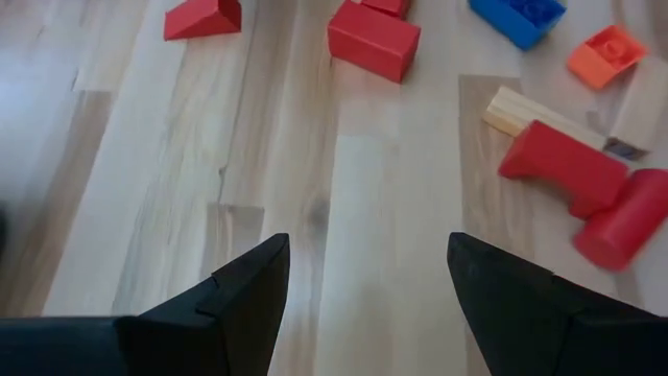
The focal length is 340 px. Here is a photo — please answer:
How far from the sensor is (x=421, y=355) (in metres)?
0.195

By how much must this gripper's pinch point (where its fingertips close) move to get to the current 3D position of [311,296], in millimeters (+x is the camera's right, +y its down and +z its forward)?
(-26, 45, 99)

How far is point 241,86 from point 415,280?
19.0 cm

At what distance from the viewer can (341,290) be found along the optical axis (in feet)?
0.685

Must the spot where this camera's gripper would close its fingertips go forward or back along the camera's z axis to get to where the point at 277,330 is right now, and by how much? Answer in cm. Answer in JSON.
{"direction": "back", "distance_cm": 1.9}

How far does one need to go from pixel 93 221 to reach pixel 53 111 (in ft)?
0.336

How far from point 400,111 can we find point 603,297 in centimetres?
19.9

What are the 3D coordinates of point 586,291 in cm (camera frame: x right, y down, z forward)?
(5.0, 2.0, 6.7)

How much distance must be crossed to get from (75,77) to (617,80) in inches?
16.42

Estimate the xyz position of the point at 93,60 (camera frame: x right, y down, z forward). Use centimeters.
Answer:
(-19.9, -10.7, 27.3)

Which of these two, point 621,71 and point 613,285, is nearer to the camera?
point 613,285

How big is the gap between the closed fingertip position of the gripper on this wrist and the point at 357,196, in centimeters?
11.9

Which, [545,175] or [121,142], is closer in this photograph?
[545,175]

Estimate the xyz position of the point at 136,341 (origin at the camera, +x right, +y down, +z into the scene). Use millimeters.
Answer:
(-23, 17, 38)

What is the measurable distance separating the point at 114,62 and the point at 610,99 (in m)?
0.383

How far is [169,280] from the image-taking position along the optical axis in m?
0.215

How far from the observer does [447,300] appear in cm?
20.5

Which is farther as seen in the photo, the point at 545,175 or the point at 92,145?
the point at 92,145

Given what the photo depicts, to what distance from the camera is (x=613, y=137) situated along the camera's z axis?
219 millimetres

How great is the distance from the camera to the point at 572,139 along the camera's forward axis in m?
0.203

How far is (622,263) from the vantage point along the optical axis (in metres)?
0.188

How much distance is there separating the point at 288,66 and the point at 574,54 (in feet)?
0.691

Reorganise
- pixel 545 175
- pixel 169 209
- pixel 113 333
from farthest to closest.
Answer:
pixel 169 209
pixel 545 175
pixel 113 333

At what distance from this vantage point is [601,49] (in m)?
0.233

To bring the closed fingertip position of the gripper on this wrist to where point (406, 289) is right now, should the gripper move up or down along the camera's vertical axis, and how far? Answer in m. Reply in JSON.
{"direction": "down", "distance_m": 0.041}

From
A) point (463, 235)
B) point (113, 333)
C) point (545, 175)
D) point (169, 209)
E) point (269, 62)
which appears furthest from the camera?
point (269, 62)

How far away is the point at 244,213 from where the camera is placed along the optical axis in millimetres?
227
